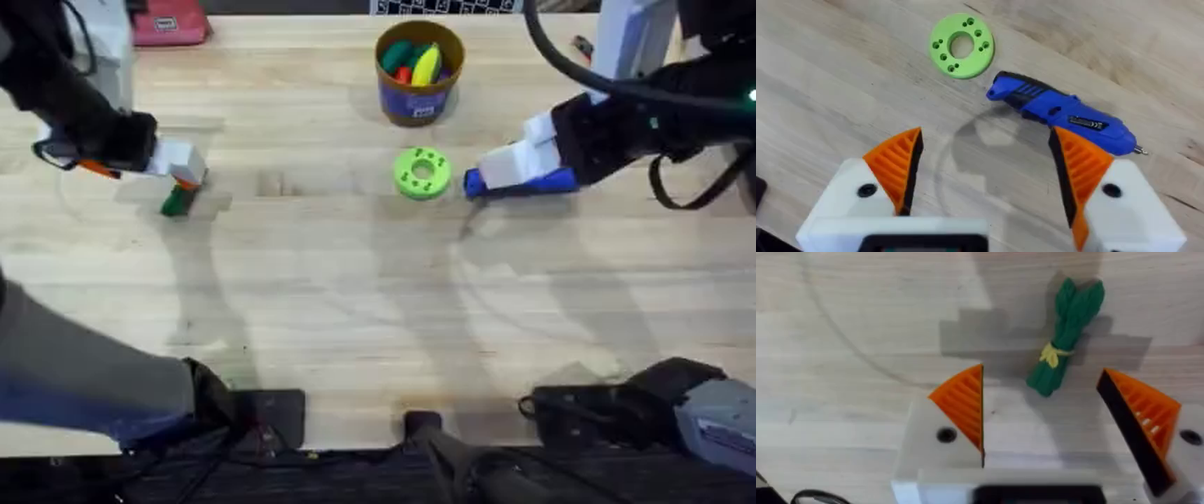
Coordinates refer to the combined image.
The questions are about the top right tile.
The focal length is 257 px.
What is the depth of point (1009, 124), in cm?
37.1
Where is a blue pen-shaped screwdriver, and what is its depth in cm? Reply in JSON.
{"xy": [1060, 121], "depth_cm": 32.5}
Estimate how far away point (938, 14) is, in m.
0.370
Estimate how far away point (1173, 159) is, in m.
0.362
